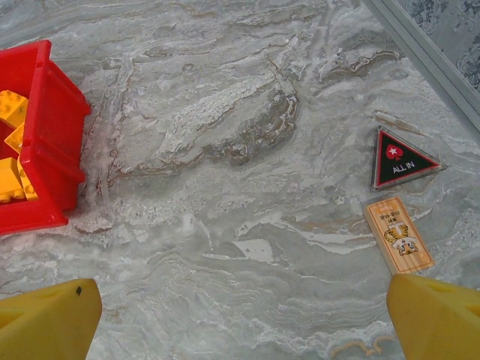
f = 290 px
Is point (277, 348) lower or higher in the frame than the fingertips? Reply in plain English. In the frame, point (277, 348) appears lower than the fingertips.
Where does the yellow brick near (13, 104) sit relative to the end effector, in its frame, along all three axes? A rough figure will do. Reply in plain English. To get to the yellow brick near (13, 104): 25 centimetres to the left, 1 centimetre up and 25 centimetres forward.
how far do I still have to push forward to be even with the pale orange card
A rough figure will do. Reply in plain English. Approx. 12 centimetres.
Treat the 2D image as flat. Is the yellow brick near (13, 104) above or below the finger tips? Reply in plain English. In the 2D image, the yellow brick near (13, 104) is above the finger tips.
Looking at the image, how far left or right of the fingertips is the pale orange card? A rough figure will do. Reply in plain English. 13 centimetres to the right.
